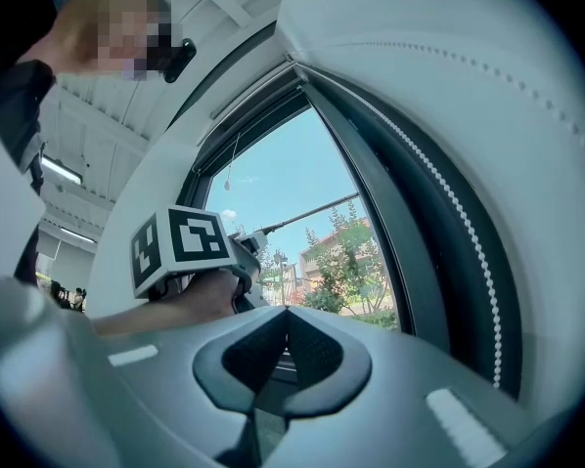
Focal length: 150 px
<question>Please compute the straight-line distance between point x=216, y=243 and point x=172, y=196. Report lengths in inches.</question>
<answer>The distance is about 26.7 inches.</answer>
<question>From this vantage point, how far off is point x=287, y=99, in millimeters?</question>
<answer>435 millimeters from the camera.</answer>
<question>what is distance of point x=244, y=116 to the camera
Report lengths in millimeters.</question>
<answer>Its depth is about 498 millimeters.</answer>
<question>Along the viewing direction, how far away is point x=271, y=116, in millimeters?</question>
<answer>Close to 495 millimeters.</answer>
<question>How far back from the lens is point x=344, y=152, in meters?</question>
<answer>Close to 0.227 meters.</answer>
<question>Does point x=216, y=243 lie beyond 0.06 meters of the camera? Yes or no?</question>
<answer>Yes.</answer>
